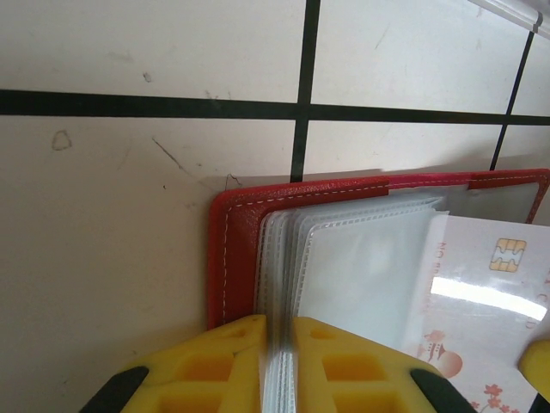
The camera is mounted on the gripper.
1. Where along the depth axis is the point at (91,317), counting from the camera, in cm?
7.2 cm
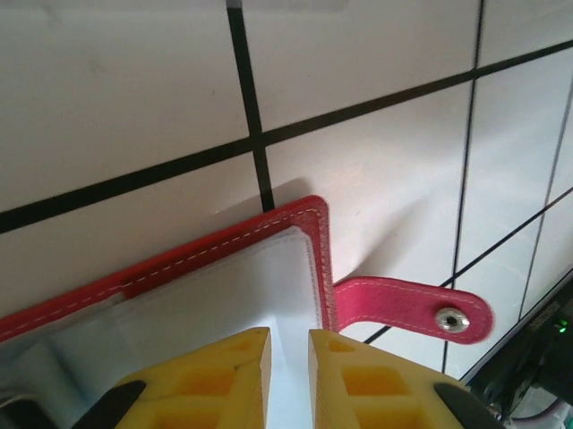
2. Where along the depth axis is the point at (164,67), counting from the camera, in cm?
7.3 cm
